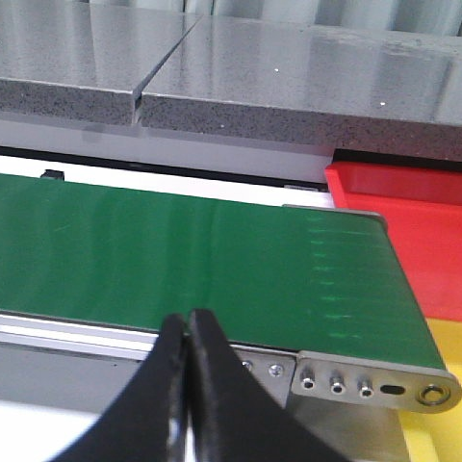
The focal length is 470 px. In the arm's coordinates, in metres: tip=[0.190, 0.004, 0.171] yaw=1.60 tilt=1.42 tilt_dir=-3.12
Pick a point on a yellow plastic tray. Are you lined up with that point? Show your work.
Yellow plastic tray: pixel (455, 435)
Where the gripper would land if lowered straight down: below the image
Offset right in the image ≈ 0.163 m
Offset up in the image ≈ 0.098 m
Image right, in the arm's axes = (cos(yaw), sin(yaw)) = (cos(1.60), sin(1.60)) = (-0.029, 1.000)
Image up, in the arm's axes = (-sin(yaw), cos(yaw)) = (-1.000, -0.029)
Move = offset right × image right + offset up × image up = 0.163 × (-0.029, 1.000) + 0.098 × (-1.000, -0.029) = (-0.103, 0.160) m
Target = tip + move = (0.190, 0.004) + (-0.103, 0.160) = (0.087, 0.164) m
Length of the move = √((-0.103)² + 0.160²) = 0.190 m
Lined up (within 0.02 m)? 0.190 ≥ 0.02, so no
